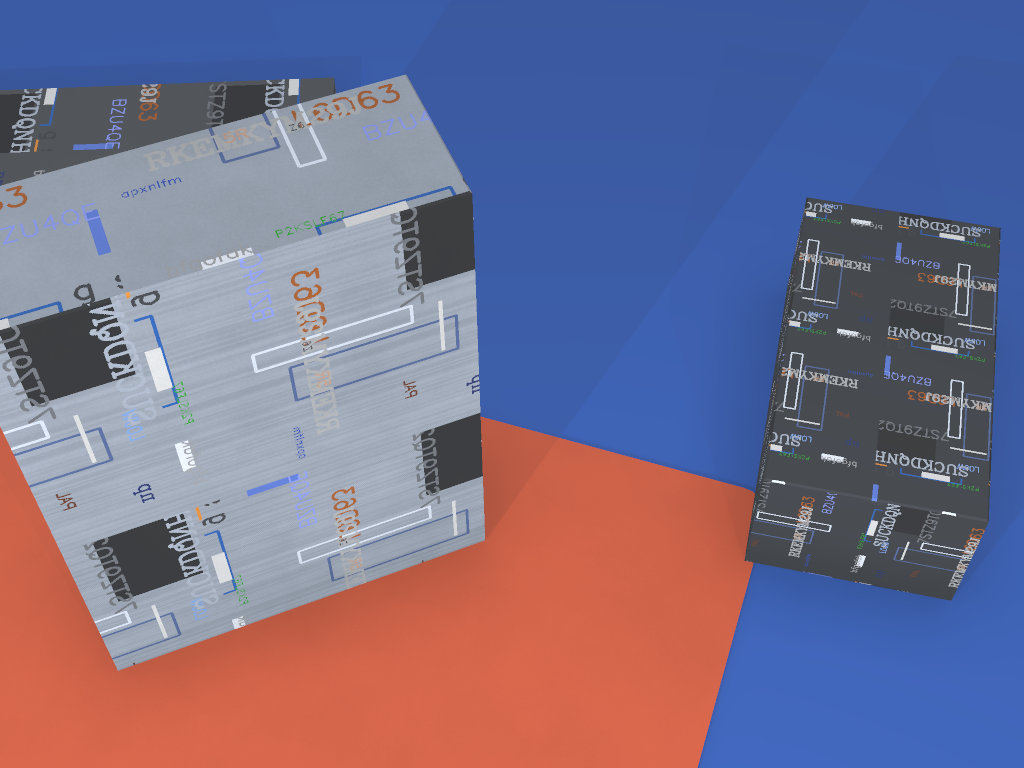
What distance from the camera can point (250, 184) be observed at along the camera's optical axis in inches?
19.12

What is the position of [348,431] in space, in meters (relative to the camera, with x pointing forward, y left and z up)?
(0.556, 0.062, -0.018)

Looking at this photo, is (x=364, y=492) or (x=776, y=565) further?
(x=776, y=565)

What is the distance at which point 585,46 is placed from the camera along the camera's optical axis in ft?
2.83

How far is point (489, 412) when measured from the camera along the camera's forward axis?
703 millimetres

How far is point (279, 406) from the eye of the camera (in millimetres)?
528

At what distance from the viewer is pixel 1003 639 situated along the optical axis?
2.062ft

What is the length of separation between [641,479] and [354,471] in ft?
0.52

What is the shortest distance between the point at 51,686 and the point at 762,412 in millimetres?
343

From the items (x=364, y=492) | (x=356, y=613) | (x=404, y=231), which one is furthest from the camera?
(x=356, y=613)

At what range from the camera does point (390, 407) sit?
0.56 m

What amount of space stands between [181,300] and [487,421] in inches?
9.92

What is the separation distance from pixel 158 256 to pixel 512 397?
10.65 inches

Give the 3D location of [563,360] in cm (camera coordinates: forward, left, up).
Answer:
(72.2, -2.5, 1.2)

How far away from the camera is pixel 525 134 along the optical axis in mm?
819

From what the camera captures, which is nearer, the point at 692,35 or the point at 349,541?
the point at 349,541

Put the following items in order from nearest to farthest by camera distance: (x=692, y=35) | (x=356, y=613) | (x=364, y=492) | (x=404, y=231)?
(x=404, y=231)
(x=364, y=492)
(x=356, y=613)
(x=692, y=35)

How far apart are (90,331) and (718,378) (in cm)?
34.3

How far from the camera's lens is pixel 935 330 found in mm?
646

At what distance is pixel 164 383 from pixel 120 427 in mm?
24

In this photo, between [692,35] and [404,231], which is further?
[692,35]

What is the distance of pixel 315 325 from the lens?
50.3 cm

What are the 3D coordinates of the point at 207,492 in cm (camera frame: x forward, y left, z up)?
(55.0, 11.4, -4.1)
